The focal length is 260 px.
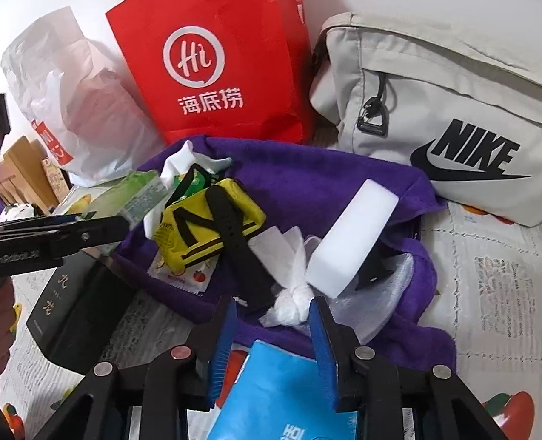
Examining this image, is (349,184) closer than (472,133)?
No

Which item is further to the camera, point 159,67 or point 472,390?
point 159,67

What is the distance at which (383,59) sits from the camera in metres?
0.195

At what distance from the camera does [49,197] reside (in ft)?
2.356

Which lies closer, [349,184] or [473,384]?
[473,384]

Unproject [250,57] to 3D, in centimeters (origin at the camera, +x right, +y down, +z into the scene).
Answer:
(-2.3, -18.1, 25.0)

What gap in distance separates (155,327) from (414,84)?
33.2 cm

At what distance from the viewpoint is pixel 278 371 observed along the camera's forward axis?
123mm

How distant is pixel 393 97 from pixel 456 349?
22.9cm

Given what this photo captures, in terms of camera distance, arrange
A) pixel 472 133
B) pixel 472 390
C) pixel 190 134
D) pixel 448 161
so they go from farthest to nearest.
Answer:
1. pixel 190 134
2. pixel 448 161
3. pixel 472 133
4. pixel 472 390

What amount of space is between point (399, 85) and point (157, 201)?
0.238m

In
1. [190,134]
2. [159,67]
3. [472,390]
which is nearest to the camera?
[472,390]

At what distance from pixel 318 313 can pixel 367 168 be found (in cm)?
20.2

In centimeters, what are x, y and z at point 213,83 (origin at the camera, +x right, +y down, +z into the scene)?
(-7.0, -16.8, 28.6)

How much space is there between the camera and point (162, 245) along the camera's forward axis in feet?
0.737

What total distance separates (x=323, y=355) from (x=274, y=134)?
289mm

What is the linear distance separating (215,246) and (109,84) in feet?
1.108

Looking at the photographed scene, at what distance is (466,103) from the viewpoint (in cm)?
17.3

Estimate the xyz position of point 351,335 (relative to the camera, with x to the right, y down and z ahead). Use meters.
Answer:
(0.029, 0.041, 0.085)

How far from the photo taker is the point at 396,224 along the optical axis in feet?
0.690

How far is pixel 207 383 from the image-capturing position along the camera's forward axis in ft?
0.200

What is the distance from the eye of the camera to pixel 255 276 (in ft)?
0.710

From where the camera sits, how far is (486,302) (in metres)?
0.165
